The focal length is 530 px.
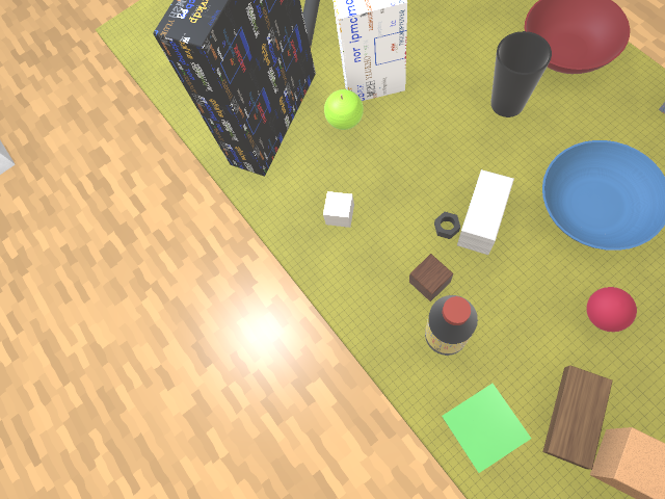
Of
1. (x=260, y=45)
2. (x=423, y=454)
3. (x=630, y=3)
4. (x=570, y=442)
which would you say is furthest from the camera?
(x=630, y=3)

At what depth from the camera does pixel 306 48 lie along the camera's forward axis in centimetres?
81.6

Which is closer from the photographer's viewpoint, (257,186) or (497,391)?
(497,391)

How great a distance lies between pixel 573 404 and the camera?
2.122 feet

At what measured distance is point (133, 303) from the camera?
5.252 ft

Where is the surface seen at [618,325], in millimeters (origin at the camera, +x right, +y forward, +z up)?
(351, 656, -94)

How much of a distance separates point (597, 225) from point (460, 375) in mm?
286

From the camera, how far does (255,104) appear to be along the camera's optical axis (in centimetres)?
72.0

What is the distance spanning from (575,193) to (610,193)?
0.048 m

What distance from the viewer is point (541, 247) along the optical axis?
744mm

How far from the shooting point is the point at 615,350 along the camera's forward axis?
0.687 meters

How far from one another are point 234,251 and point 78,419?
0.639 m

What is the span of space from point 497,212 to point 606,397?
261 millimetres

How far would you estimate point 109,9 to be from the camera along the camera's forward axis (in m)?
2.023

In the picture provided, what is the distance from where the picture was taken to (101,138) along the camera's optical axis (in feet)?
5.976

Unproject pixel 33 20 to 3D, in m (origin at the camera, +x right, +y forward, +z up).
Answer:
(-1.145, 2.049, 0.878)

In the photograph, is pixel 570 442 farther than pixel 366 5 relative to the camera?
No

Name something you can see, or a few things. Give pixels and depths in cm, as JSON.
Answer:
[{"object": "block", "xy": [430, 278], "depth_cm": 70.6}, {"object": "tile", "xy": [485, 427], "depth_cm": 67.1}, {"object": "cube", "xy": [339, 209], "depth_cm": 75.9}, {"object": "bottle", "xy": [450, 324], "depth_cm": 60.2}]
